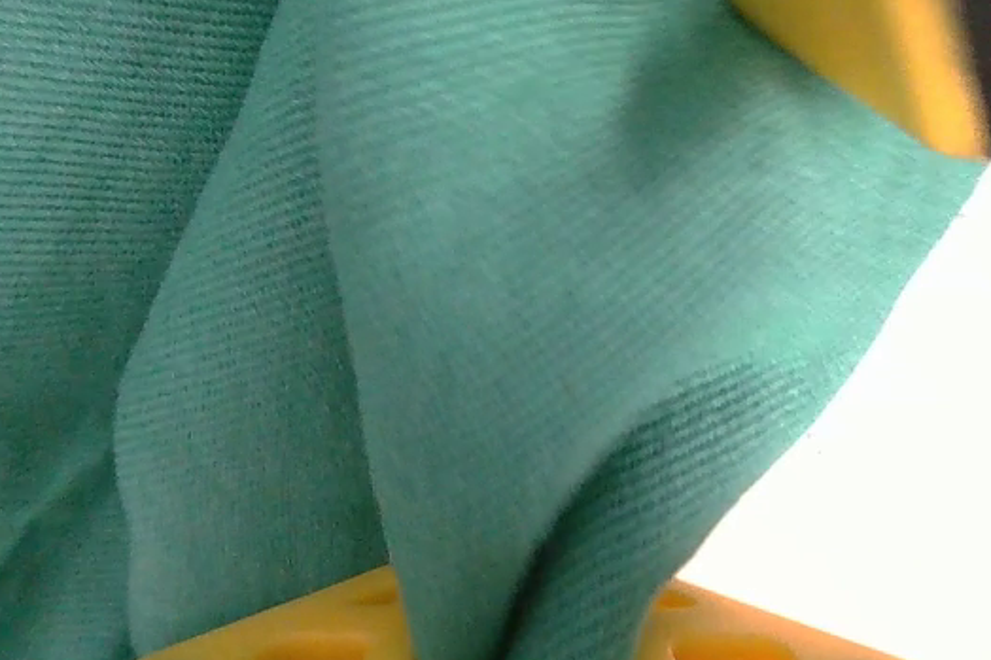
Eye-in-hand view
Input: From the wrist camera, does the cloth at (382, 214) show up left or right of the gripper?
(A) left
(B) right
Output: (A) left
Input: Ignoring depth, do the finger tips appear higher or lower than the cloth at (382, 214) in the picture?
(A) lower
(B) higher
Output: (A) lower
